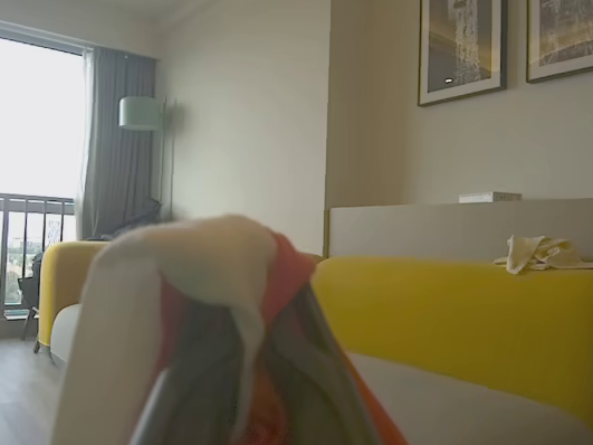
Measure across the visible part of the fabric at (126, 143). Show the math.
Actual span ~ 41.5 cm
Endpoints: (87, 143), (152, 143)
Span in pixels = 152 - 87 = 65 px
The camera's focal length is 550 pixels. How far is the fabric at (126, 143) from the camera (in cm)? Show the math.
Depth = focal length * actual span / span in pixels = 550 * 41.5 / 65 = 351.2 cm
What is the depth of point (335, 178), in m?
2.402
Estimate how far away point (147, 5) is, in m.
3.512
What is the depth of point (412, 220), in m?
1.961
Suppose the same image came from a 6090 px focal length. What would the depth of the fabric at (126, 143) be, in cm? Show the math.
Depth = focal length * actual span / span in pixels = 6090 * 41.5 / 65 = 3888.2 cm
